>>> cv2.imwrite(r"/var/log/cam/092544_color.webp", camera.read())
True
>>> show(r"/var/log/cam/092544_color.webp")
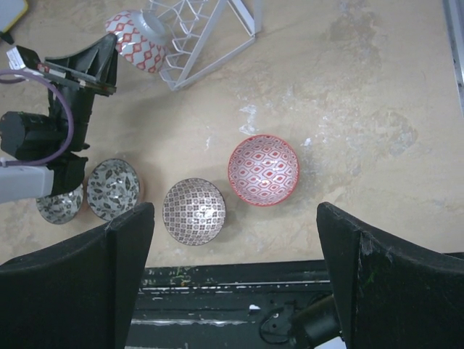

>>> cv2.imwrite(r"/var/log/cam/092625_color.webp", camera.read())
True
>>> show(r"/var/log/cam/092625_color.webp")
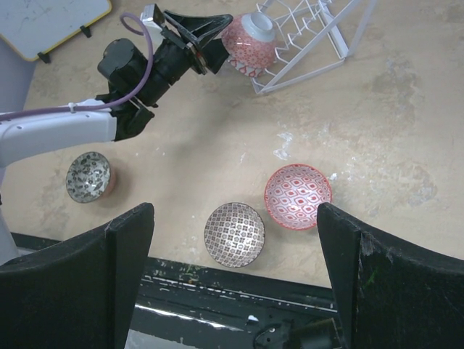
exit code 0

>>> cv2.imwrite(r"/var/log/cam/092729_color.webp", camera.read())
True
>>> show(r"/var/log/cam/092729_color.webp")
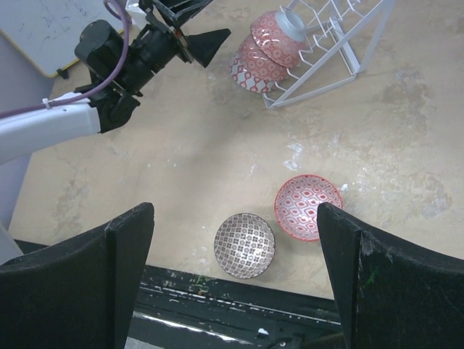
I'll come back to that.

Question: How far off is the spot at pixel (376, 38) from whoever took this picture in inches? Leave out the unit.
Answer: 19.1

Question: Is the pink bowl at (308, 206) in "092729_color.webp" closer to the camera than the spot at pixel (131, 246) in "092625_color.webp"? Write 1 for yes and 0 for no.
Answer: 0

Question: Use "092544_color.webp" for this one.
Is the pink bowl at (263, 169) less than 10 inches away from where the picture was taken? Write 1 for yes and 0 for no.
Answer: 0

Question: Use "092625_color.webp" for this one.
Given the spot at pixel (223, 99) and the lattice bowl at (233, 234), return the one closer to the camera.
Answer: lattice bowl at (233, 234)

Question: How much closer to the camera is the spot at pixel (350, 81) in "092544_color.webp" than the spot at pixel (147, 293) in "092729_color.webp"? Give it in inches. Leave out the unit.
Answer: 4.1

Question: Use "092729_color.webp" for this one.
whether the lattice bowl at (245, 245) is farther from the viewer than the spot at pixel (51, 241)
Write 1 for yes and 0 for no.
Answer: 0

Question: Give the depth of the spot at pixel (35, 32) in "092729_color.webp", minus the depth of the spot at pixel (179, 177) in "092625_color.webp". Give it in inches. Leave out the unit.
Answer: 5.6

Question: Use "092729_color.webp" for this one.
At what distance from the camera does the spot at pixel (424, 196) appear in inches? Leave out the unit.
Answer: 19.7

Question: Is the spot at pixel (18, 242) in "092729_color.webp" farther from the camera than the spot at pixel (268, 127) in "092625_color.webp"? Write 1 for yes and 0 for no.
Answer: 1

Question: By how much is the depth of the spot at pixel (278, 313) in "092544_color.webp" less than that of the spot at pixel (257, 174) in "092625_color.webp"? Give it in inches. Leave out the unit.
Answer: 4.1

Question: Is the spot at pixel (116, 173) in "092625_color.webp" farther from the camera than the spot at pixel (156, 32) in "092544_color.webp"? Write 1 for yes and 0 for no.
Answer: 1

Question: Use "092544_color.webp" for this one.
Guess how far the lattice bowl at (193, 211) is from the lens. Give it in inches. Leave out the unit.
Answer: 21.0

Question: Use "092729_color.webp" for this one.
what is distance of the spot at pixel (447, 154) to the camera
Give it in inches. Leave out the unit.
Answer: 20.0

